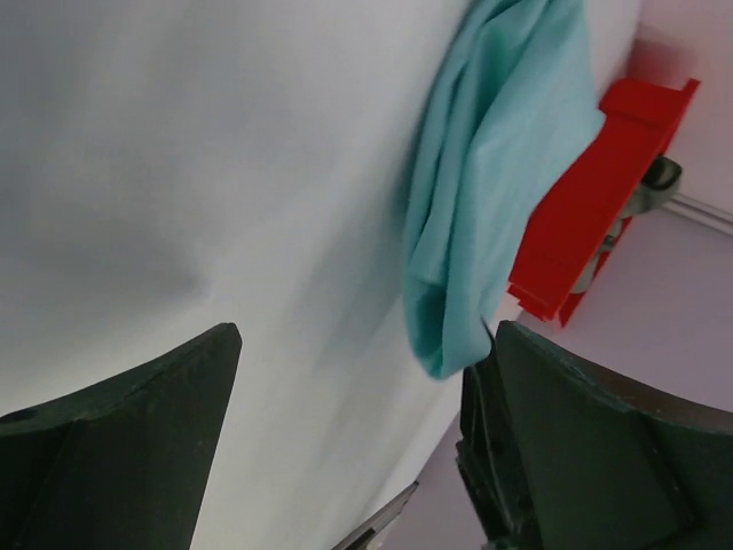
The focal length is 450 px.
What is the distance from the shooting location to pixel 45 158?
0.334ft

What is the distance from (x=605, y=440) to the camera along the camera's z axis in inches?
3.21

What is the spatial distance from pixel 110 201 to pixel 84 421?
0.223 ft

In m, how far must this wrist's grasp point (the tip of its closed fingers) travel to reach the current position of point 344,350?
0.139

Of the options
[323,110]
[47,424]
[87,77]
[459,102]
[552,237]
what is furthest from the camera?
[552,237]

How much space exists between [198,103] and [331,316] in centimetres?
14.5

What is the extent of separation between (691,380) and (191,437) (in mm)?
914

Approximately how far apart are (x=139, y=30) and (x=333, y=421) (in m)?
0.290

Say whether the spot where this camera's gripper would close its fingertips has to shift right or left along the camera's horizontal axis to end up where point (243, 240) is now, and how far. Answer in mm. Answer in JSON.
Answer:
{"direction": "left", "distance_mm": 43}

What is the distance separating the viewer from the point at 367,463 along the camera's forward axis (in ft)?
1.615

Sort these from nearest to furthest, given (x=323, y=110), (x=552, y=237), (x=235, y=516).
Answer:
(x=323, y=110) < (x=235, y=516) < (x=552, y=237)

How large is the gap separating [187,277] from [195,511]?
7.3 cm

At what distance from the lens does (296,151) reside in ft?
0.530

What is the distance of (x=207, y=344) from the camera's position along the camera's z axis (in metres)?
0.122

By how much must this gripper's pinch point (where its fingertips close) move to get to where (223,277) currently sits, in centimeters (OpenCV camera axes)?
(-5.1, -1.5, 1.6)

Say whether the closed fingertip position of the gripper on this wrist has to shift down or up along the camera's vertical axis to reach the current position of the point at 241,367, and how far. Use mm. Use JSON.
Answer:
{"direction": "down", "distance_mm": 26}

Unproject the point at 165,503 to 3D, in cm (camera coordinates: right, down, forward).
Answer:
(-4.4, 5.1, 9.7)

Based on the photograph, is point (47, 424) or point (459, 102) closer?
point (47, 424)

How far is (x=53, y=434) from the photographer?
0.208ft

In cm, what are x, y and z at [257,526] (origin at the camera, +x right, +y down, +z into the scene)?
(-8.1, 18.9, 32.8)

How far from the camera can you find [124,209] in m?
0.122

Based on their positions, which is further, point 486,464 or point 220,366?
point 486,464

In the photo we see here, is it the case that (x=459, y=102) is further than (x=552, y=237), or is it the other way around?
(x=552, y=237)

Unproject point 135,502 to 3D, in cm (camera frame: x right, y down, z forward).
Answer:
(-4.5, 4.5, 8.6)

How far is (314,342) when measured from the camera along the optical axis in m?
0.247

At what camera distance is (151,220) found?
0.131 meters

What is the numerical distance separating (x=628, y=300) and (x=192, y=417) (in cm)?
89.4
